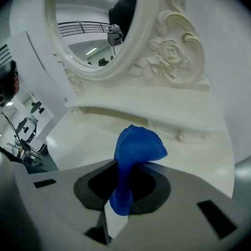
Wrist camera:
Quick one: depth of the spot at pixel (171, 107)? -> 15.0 cm
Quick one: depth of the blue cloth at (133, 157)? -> 9.2 cm
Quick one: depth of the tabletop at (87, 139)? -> 29.0 cm
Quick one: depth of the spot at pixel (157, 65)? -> 16.3 cm
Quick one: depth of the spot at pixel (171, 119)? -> 13.0 cm
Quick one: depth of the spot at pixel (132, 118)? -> 28.6 cm
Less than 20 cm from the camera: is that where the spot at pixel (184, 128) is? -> Yep
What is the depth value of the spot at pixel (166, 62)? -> 14.4 cm
